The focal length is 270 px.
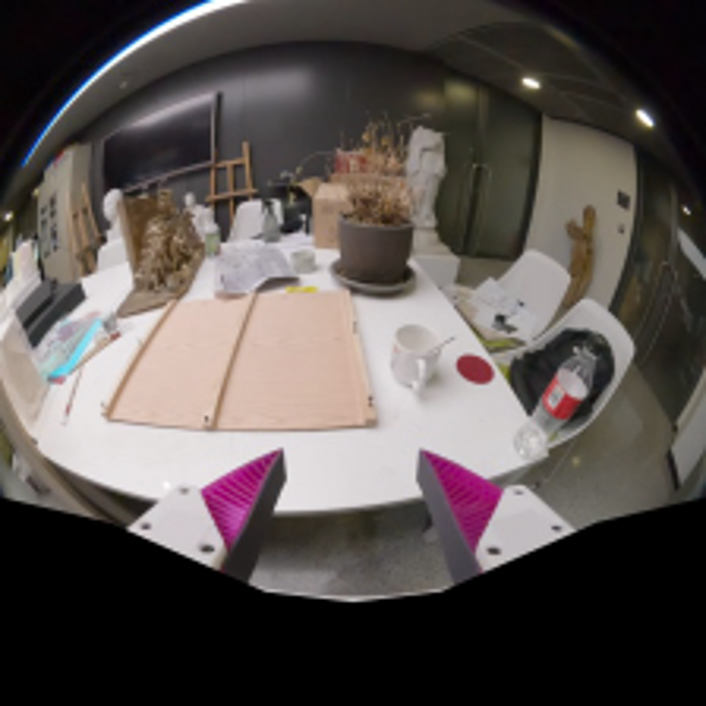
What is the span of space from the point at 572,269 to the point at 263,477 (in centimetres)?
360.6

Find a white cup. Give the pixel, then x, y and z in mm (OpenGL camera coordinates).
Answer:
[414, 357], at (102, -11, -462)

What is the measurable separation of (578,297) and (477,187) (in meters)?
1.85

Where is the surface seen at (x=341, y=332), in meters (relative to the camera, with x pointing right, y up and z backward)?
(-0.030, 0.044, -0.639)

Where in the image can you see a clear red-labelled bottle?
(565, 389)

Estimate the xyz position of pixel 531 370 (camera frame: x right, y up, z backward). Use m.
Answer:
(0.684, -0.073, -0.909)

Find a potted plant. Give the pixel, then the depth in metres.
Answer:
(376, 215), 0.703 metres

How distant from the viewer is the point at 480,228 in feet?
10.30

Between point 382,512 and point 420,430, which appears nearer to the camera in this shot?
point 420,430

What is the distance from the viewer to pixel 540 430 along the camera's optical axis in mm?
356

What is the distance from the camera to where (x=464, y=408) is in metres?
0.48

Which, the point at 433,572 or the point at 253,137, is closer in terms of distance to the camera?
the point at 433,572

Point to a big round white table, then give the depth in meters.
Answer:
(316, 442), 0.415 meters

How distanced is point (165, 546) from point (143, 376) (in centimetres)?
60.4

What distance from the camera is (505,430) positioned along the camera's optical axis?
1.440 ft

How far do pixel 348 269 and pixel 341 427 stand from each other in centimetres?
50.7

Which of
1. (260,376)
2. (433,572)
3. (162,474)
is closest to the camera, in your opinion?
(162,474)

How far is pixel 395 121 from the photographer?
200.3 cm

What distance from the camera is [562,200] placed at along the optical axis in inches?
96.36

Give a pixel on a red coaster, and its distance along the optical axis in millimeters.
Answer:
(477,370), 559 millimeters

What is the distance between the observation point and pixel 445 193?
9.130ft

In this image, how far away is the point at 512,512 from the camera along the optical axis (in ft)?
0.25
